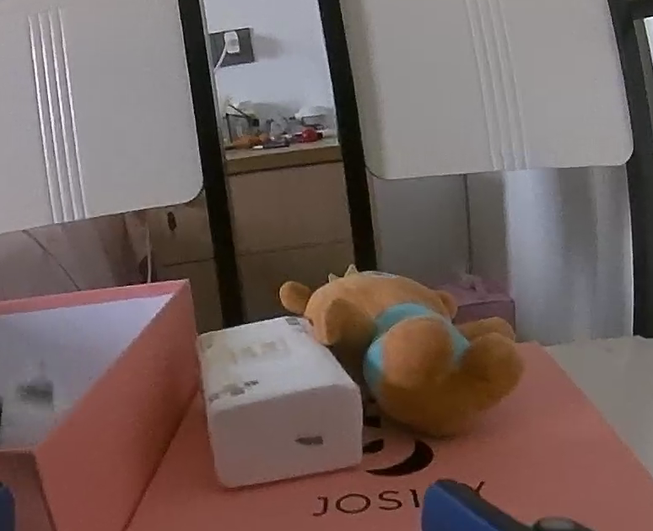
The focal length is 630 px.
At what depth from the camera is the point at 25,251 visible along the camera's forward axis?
2.716 ft

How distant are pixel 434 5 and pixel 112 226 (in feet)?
2.740

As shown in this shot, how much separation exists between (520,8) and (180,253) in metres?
0.699

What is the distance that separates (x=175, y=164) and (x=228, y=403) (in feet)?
1.109

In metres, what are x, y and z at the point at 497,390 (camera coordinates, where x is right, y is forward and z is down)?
(0.107, 0.373, 0.074)

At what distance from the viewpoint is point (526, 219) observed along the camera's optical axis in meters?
1.129

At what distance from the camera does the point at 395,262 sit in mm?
1545

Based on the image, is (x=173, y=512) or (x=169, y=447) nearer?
(x=173, y=512)

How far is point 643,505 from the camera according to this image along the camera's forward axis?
11.35 inches

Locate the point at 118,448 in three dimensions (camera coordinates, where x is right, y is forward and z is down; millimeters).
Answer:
(-114, 324, 101)

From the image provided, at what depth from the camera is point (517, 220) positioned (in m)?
1.188

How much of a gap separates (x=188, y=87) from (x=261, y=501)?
0.419 meters

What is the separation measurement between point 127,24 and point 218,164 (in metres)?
0.176

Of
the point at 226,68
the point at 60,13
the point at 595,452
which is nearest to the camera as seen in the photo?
the point at 595,452

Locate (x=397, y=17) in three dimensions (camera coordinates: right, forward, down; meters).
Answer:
(0.077, 0.591, -0.246)

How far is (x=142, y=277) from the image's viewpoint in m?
1.239

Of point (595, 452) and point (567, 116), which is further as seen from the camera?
point (567, 116)

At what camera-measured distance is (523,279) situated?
1.181 meters

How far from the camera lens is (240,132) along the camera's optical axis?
4.606 feet

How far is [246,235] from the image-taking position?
1078 millimetres

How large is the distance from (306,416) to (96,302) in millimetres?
288

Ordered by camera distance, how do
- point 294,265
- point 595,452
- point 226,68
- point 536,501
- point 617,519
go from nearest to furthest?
1. point 617,519
2. point 536,501
3. point 595,452
4. point 294,265
5. point 226,68

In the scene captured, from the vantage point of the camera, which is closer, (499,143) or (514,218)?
(499,143)
